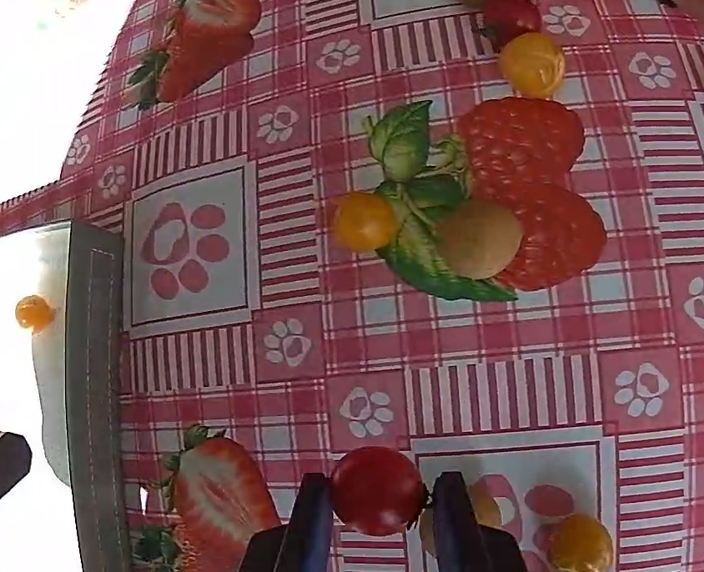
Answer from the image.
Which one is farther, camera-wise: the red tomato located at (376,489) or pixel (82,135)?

Pixel (82,135)

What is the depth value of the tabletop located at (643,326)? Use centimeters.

Approximately 15 centimeters

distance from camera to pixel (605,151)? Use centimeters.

Approximately 17 centimeters

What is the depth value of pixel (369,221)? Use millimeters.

Approximately 175 millimeters

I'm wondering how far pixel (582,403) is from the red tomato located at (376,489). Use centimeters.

Approximately 9 centimeters

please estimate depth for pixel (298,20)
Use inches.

Approximately 9 inches

